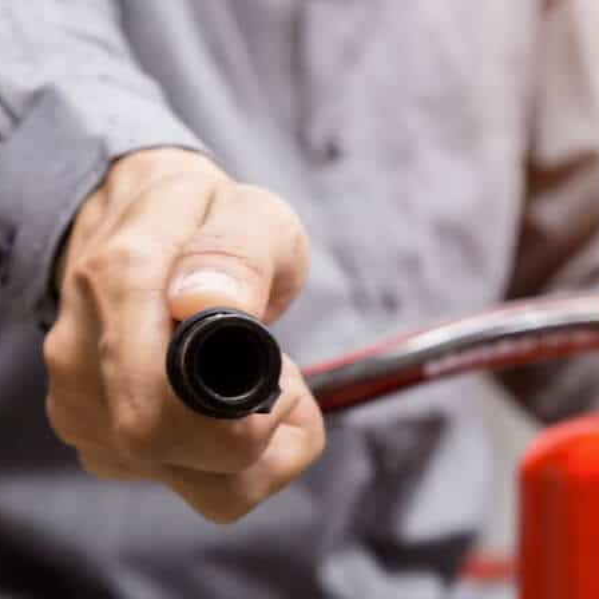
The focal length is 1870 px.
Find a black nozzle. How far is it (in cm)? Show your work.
Position in the image: (225, 364)
Opposite edges: (173, 334), (278, 395)
Apparent span = sqrt((278 - 173)^2 + (395 - 334)^2) = 121 px
Actual span: about 3.0 cm
Distance = focal length * actual span / apparent span = 1870 * 3.0 / 121 = 46.4 cm
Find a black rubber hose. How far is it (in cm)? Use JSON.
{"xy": [484, 340], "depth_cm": 64.2}
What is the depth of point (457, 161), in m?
0.851
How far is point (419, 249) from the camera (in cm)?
83.1
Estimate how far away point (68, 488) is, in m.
0.718
